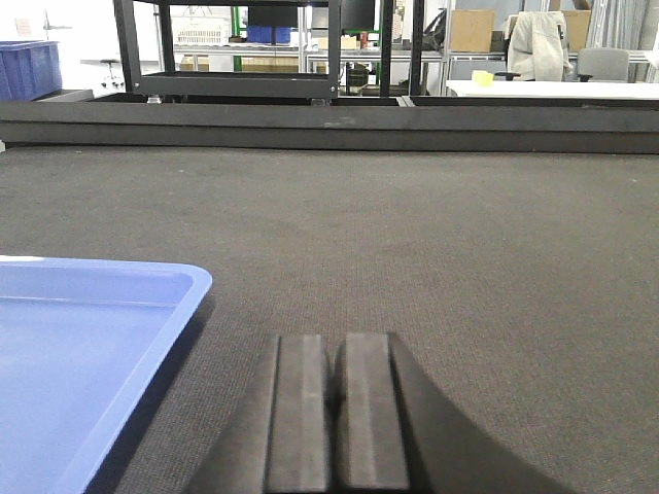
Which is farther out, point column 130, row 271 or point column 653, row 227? Point column 653, row 227
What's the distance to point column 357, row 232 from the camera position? Around 598 mm
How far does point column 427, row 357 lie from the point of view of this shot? Around 366 mm
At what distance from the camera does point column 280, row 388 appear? Around 93 mm
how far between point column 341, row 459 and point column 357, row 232 Around 522 mm
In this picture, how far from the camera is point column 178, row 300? Around 429 mm
